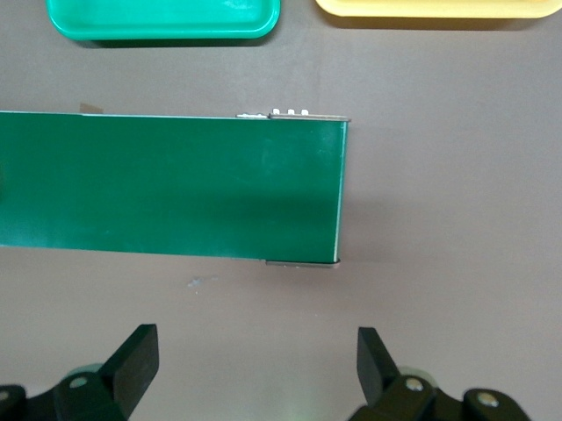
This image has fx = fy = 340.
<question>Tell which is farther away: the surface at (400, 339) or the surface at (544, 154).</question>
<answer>The surface at (400, 339).</answer>
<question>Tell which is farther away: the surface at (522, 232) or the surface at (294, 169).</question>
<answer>The surface at (522, 232).</answer>
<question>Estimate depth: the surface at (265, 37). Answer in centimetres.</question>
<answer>Approximately 38.5 cm.</answer>
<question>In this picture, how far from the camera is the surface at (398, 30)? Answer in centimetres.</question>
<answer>Approximately 37.4 cm.</answer>
